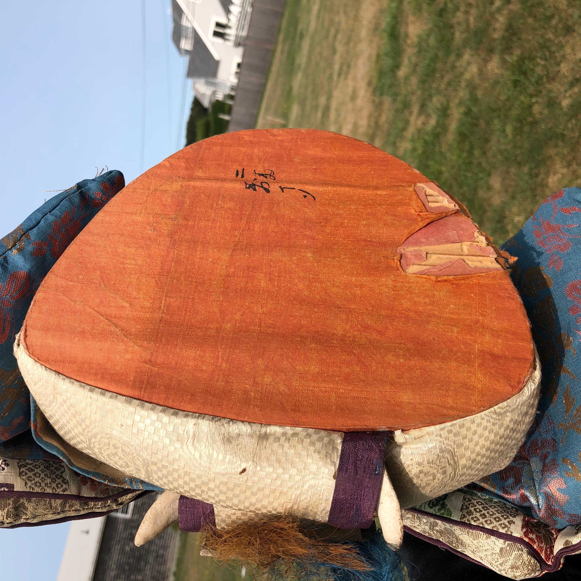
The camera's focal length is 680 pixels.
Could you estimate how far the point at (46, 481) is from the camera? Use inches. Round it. It's about 13 in away.
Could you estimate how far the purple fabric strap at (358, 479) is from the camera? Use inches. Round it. It's about 11 in away.
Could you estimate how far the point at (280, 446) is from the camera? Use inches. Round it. It's about 11 in away.
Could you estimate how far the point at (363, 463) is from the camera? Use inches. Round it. It's about 11 in away.
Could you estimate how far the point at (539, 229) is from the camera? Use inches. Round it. It's about 15 in away.
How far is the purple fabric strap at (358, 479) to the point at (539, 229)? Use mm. My estimate is 176 mm.
